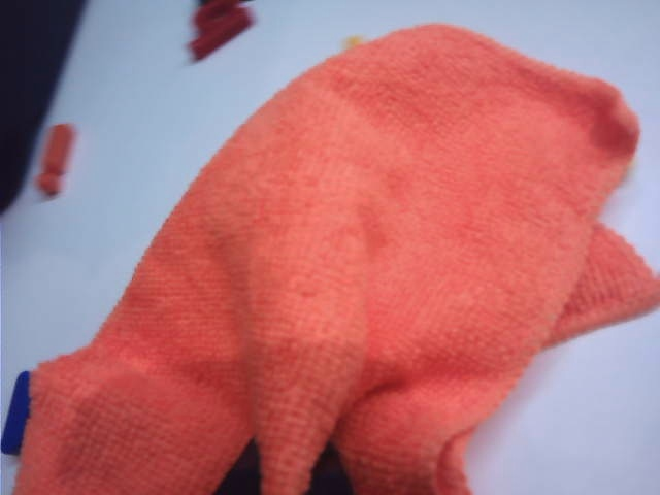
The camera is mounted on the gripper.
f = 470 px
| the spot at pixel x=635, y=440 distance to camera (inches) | 4.0 |
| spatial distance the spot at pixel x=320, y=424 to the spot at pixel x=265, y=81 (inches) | 5.4 |
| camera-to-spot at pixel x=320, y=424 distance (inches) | 3.5 |
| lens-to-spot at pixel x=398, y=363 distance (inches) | 3.9 |
